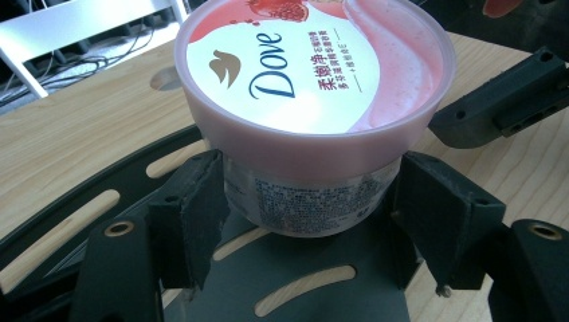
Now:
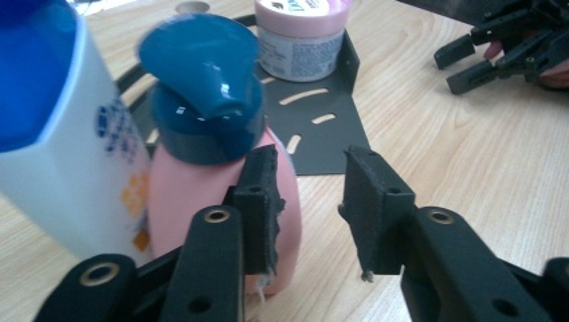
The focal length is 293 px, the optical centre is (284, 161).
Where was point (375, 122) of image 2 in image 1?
out of view
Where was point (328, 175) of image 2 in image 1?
out of view
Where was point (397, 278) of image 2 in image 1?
out of view
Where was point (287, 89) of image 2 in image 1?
[278, 263]
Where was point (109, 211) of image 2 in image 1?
out of view
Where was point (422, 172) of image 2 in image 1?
out of view
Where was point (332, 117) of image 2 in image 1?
out of view
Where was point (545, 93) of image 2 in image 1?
out of view
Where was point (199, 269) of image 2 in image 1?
on the gripper
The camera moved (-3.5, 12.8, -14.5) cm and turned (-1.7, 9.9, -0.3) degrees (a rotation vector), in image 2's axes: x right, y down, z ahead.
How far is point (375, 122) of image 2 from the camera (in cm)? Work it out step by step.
Same point in image 1: out of view, so can't triangulate
Depth ≈ 28.0 cm
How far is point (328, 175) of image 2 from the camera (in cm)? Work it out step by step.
Same point in image 1: out of view, so can't triangulate
Depth ≈ 23.6 cm
